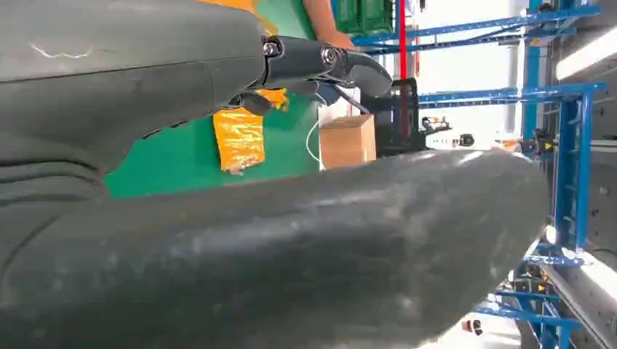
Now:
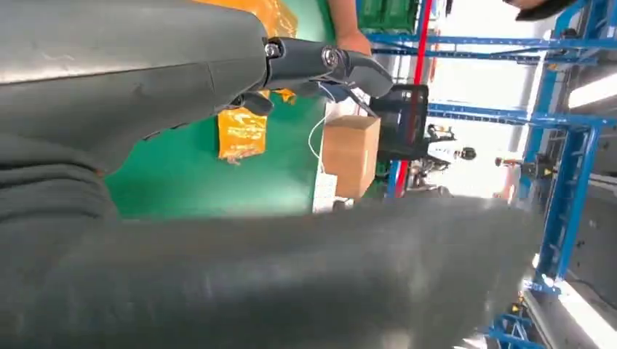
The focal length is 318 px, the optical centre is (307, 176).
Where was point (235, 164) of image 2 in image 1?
[238, 175]
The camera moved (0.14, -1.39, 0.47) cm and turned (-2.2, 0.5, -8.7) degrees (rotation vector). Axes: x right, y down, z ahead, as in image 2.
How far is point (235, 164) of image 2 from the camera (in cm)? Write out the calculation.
Match in image 1: (238, 175)
Lens distortion: small
Without the rotation = (238, 175) rotated by (2.2, -0.5, 8.7) degrees = (237, 152)
Shift in y = 152 - 164 = -12 px
Pixels from centre = 152 - 176 = -24 px
Depth = (focal length · move down - pixels from centre · move ahead) / shift = (318 · (-1.39) - (-24) · 0.47) / (-12) = (-442.02 - (-11.28)) / (-12) = -430.74 / (-12) = 35.9 cm
